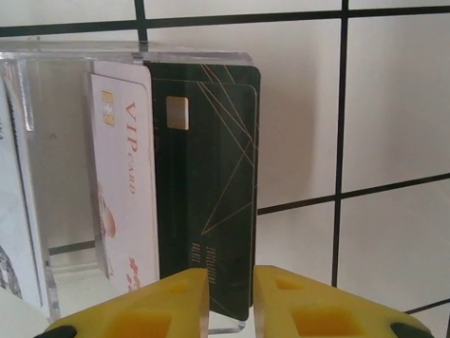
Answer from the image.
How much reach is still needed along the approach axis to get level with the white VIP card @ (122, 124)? roughly 4.1 cm
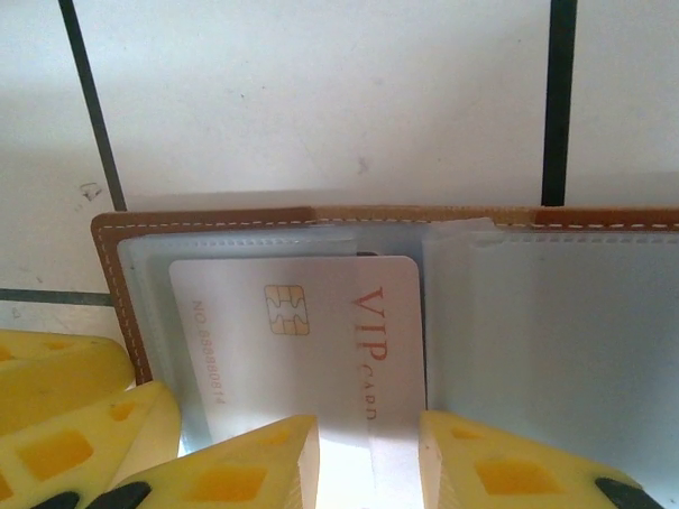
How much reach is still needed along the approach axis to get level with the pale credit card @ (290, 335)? roughly 1.0 cm
